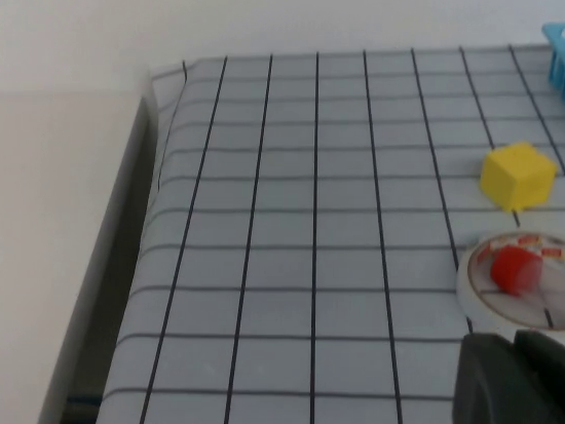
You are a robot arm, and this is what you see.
<question>Estimate how far pixel column 191, row 11 lies from pixel column 43, row 400 in the physical scene.</question>
<answer>approx. 43.9 centimetres</answer>
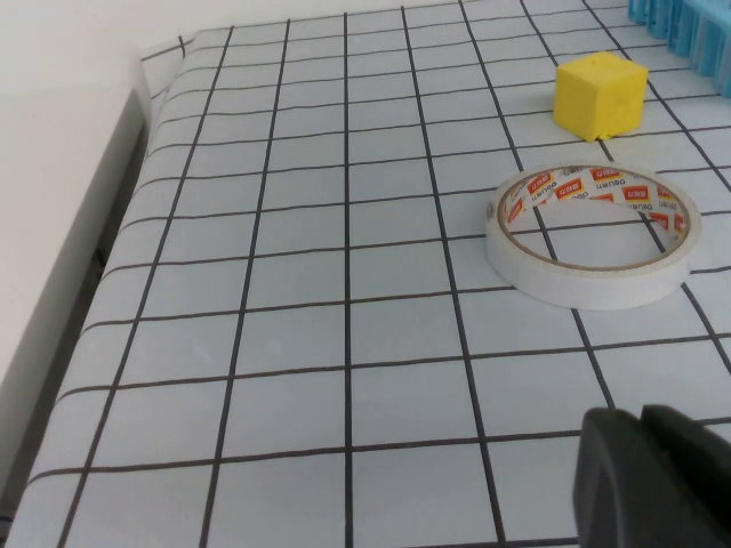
<question>Estimate how far pixel column 376, row 21 lies from pixel column 363, row 357 in the physical scene.</question>
<answer>approx. 41.2 centimetres</answer>
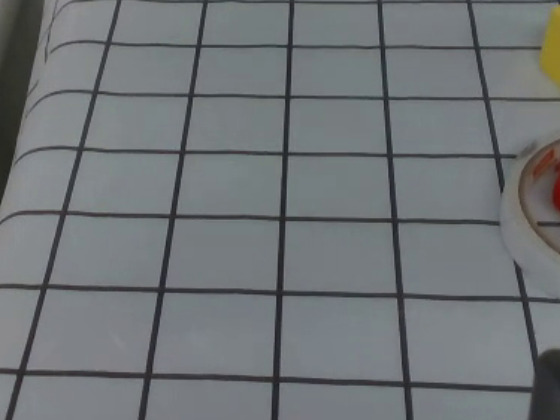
<question>Estimate how far pixel column 269, row 292 lies from pixel column 121, row 290 in the physical scene.</question>
<answer>approx. 6.3 centimetres</answer>
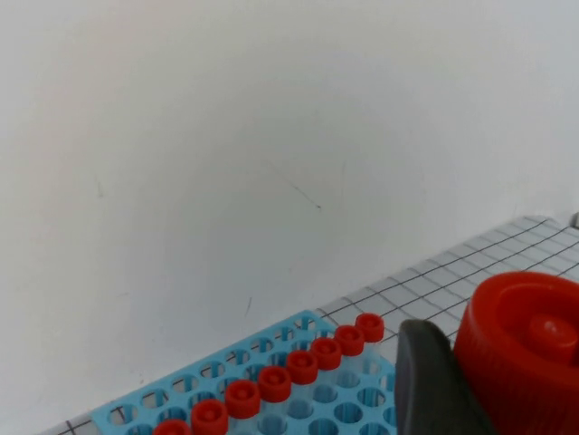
<question>Estimate how far pixel column 12, row 408 lies from pixel column 370, row 399 in the physical scene.</question>
<answer>approx. 35.2 centimetres</answer>
